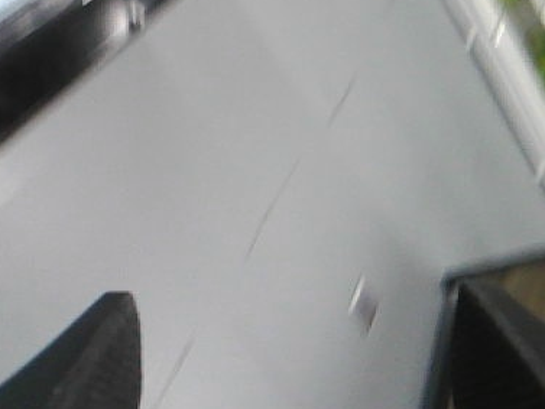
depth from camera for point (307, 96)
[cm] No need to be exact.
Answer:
Depth: 235 centimetres.
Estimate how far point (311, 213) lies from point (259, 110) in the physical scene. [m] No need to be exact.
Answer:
0.35 metres or so.
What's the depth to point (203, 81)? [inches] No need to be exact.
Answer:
Roughly 77 inches from the viewpoint.
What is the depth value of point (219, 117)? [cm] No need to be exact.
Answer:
About 196 centimetres from the camera.
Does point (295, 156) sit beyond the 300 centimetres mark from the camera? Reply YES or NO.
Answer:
NO.
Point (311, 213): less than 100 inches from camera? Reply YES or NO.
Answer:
YES.
